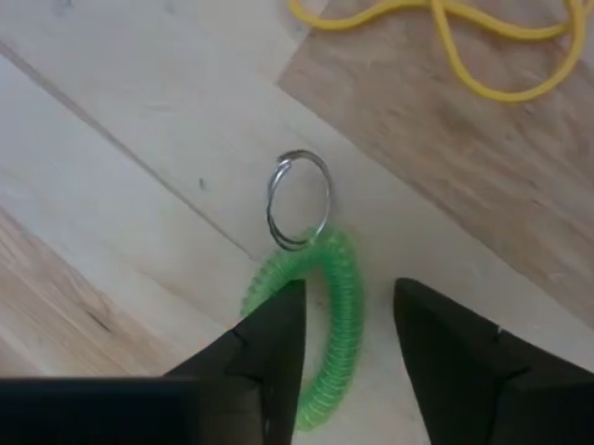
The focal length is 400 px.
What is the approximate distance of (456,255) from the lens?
0.309 ft

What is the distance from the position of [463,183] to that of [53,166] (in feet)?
0.37

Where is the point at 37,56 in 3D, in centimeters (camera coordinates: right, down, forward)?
(-7.1, -4.6, 11.4)

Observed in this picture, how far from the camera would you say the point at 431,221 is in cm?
9.4

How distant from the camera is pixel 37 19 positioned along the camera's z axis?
11.2cm

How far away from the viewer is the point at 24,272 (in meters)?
0.13

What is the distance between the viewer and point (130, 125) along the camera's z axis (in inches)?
4.35

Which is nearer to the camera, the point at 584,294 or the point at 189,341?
the point at 584,294

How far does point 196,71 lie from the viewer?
10.3 centimetres

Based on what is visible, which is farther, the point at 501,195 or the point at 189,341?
the point at 189,341

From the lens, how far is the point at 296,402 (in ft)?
0.29

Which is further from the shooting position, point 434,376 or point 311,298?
point 311,298

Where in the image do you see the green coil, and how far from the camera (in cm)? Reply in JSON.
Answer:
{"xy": [347, 291], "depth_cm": 10.2}

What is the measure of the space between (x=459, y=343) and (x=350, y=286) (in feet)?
0.12

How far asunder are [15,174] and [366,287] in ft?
0.36

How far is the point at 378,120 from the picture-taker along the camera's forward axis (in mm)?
93

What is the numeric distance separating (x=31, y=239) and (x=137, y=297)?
0.04 metres

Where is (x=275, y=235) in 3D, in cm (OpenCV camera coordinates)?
(-0.5, 0.3, 10.5)

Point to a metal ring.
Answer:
[297,197]
